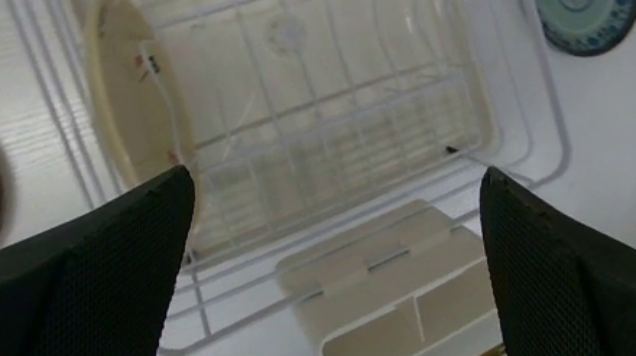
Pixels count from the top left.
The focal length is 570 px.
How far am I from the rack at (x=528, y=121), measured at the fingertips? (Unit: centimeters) Distance from the claw tips to the rack at (x=528, y=121) is estimated at 44.7 centimeters.
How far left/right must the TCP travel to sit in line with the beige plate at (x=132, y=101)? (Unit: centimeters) The off-center distance of the beige plate at (x=132, y=101) from the gripper centerline is 11.9 centimeters to the left.
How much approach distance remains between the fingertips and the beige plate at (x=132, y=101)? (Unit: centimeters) Along the tool axis, the beige plate at (x=132, y=101) sits beyond the tool tip by 12.2 centimeters.
